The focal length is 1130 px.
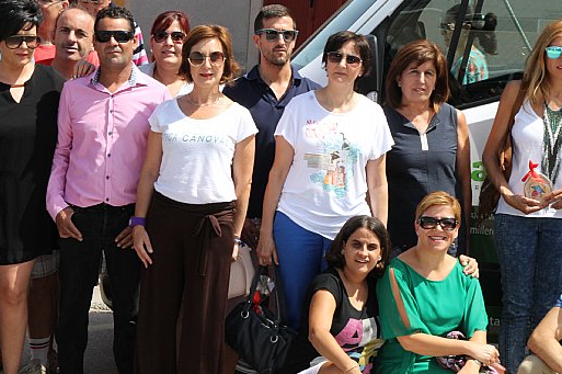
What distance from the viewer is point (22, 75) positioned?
517 centimetres

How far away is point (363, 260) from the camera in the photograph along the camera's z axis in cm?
493

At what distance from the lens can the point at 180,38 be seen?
5.65 metres

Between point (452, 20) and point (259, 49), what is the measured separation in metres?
1.04

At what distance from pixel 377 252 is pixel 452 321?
0.45m

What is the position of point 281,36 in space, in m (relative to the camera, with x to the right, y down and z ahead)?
(0.00, -0.70, 5.29)

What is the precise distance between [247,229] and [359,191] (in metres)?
0.59

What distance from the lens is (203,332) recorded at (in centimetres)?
499

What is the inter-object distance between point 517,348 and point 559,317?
0.51 meters

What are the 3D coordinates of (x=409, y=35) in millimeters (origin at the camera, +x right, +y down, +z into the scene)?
(652, -769, 5737)

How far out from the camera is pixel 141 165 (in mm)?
5137

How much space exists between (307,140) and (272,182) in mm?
252

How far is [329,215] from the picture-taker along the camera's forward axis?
5081mm

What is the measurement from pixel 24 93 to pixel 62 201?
0.53 metres

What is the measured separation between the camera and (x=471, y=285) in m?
5.01

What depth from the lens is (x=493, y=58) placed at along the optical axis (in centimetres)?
571

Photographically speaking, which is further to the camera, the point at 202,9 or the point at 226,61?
the point at 202,9

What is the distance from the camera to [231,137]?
4.97 meters

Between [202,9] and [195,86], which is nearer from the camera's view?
[195,86]

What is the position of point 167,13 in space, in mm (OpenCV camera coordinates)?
(-582, -883, 5767)
